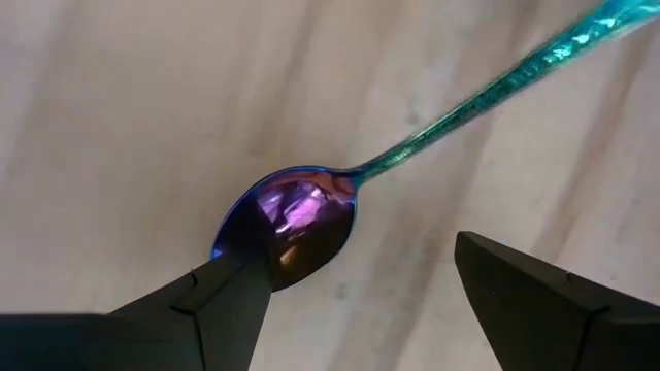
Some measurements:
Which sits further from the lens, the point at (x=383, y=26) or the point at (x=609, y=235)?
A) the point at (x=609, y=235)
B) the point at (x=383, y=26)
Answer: A) the point at (x=609, y=235)
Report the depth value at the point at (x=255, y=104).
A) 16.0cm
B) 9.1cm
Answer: B) 9.1cm
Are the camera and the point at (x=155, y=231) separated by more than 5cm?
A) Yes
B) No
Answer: A) Yes
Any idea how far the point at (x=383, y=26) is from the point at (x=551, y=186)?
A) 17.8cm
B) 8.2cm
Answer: B) 8.2cm
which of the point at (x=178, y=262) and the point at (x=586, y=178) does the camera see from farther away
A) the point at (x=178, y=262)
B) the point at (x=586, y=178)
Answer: B) the point at (x=586, y=178)
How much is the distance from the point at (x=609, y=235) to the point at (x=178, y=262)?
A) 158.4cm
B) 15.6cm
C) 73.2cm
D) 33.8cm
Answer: B) 15.6cm
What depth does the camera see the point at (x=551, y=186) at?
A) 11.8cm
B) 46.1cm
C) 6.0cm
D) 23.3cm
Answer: A) 11.8cm
